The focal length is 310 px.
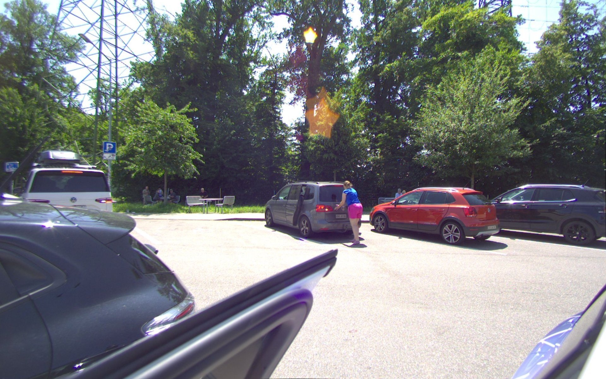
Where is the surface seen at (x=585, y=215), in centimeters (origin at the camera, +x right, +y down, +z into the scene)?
(758, 74, 828)

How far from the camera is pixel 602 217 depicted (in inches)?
318

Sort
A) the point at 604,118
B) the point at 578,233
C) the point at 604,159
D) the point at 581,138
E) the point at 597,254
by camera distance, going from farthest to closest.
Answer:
1. the point at 604,118
2. the point at 604,159
3. the point at 581,138
4. the point at 578,233
5. the point at 597,254

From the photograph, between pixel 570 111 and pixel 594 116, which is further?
pixel 570 111

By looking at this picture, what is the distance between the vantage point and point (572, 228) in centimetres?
859

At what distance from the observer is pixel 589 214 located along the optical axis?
27.0 feet

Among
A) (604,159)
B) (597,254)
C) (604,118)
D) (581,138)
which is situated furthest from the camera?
(604,118)

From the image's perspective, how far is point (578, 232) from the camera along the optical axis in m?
8.47

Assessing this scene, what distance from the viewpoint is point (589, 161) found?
805 inches

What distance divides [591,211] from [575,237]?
2.51 feet

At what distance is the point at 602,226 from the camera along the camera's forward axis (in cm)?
802

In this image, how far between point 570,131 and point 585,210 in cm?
1452

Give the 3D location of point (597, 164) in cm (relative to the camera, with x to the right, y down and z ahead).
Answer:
(1854, -126, 1946)

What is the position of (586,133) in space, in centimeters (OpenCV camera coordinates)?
(1837, -322, 2003)

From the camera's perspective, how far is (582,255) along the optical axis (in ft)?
22.6

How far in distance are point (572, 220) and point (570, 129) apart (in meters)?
15.2

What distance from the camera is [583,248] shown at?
300 inches

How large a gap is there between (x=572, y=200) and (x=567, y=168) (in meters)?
15.7

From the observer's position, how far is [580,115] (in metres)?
20.3

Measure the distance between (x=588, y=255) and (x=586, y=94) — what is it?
22644 millimetres

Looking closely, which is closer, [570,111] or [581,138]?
[581,138]

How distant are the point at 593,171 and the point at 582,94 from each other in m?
6.98

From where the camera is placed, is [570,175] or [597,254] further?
[570,175]
